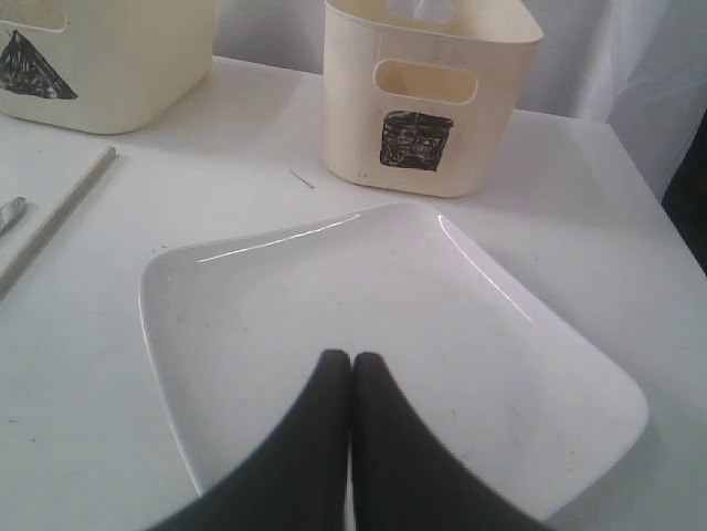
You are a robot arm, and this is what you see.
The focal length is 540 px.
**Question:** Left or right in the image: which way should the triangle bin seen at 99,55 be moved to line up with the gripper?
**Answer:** Right.

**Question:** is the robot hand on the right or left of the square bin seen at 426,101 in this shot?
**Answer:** Left.

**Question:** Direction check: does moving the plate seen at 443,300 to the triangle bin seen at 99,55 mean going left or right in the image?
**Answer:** Left.

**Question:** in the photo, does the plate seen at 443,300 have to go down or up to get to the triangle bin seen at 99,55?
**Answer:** Up.

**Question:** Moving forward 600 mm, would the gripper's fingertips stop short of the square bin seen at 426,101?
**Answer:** Nope.

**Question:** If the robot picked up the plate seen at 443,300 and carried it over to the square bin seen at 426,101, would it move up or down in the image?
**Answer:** Up.

